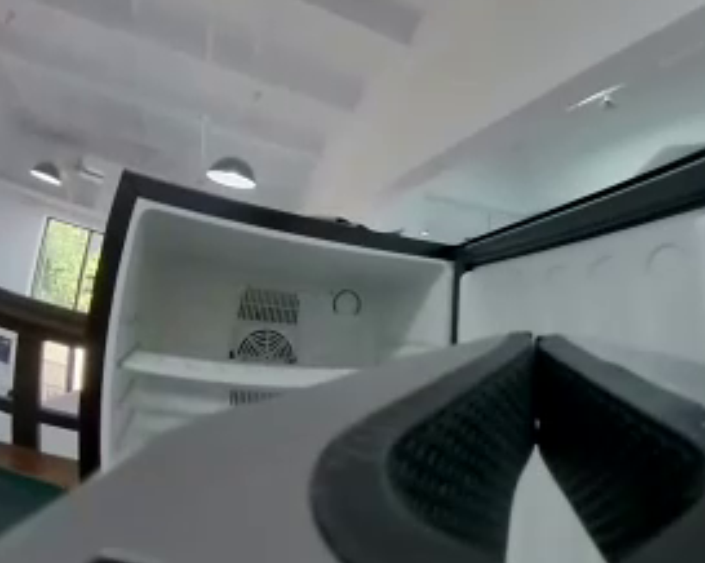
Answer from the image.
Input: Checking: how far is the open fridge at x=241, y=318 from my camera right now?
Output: I'd estimate 62.4 centimeters.
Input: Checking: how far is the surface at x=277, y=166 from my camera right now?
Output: I'd estimate 598.3 centimeters.
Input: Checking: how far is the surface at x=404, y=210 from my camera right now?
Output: I'd estimate 395.7 centimeters.
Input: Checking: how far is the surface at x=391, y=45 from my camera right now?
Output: I'd estimate 331.8 centimeters.
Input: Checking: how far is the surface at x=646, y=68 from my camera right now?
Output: I'd estimate 115.2 centimeters.
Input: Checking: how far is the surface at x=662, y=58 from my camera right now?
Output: I'd estimate 105.5 centimeters.
